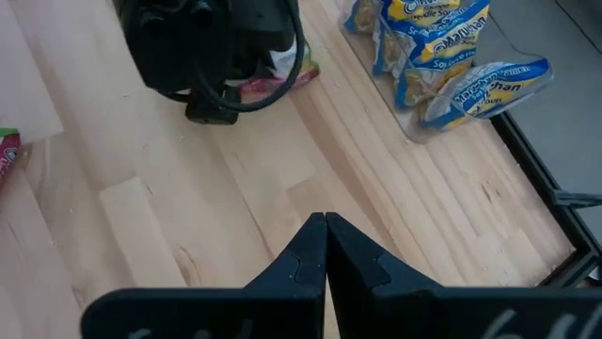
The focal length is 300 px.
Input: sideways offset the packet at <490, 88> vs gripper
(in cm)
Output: right: 22.1
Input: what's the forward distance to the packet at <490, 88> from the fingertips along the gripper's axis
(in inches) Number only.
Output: 11.1
